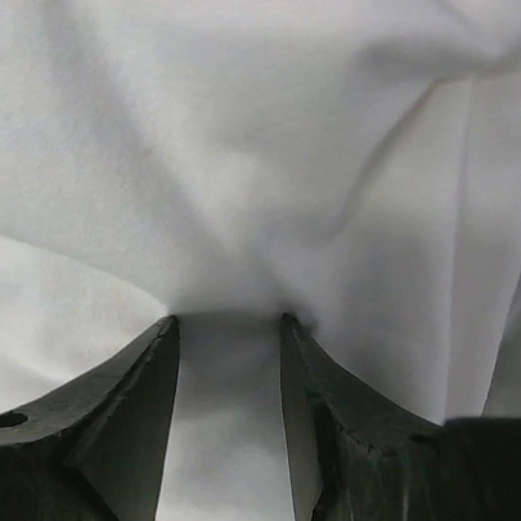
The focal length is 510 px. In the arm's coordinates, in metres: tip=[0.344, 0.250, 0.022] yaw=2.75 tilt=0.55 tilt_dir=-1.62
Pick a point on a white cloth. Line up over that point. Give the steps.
White cloth: pixel (76, 152)
Going straight down, the gripper lands at: (229, 327)
Offset right in the picture ≈ -0.041 m
Offset up in the picture ≈ 0.051 m
Picture right, in the arm's axes = (cos(yaw), sin(yaw)) = (cos(2.75), sin(2.75)) = (-0.924, 0.382)
Picture up, in the arm's axes = (-sin(yaw), cos(yaw)) = (-0.382, -0.924)
Move = offset right * picture right + offset up * picture up = -0.041 * (-0.924, 0.382) + 0.051 * (-0.382, -0.924) = (0.018, -0.063) m
Target = tip + move = (0.344, 0.250) + (0.018, -0.063) = (0.362, 0.187) m
Distance to move = sqrt(0.018^2 + (-0.063)^2) = 0.066 m
Already lined up (within 0.02 m)? 0.066 >= 0.02, so no
